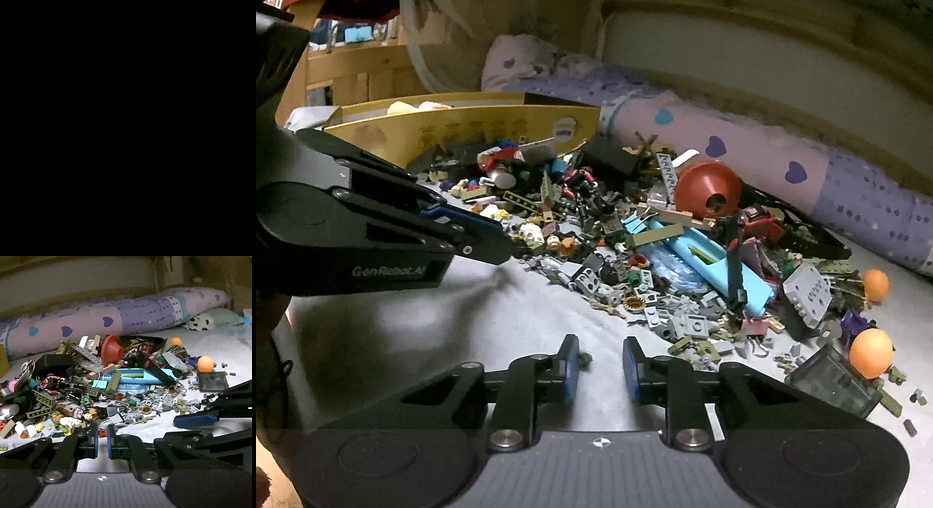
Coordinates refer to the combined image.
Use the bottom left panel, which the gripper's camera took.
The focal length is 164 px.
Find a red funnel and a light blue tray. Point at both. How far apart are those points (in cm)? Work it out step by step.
Red funnel: pixel (111, 349), depth ≈ 31.7 cm
Light blue tray: pixel (129, 376), depth ≈ 30.7 cm
Gap across the image ≈ 6.5 cm
Depth gap = 31.7 - 30.7 = 1.0 cm
Distance = sqrt(gap across the image^2 + depth gap^2) = sqrt(6.5^2 + 1.0^2) = 6.6 cm
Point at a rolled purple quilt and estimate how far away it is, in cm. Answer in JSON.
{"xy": [92, 323], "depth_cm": 60.4}
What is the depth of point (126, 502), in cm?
4.5
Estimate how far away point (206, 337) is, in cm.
56.3
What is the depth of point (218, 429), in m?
0.177
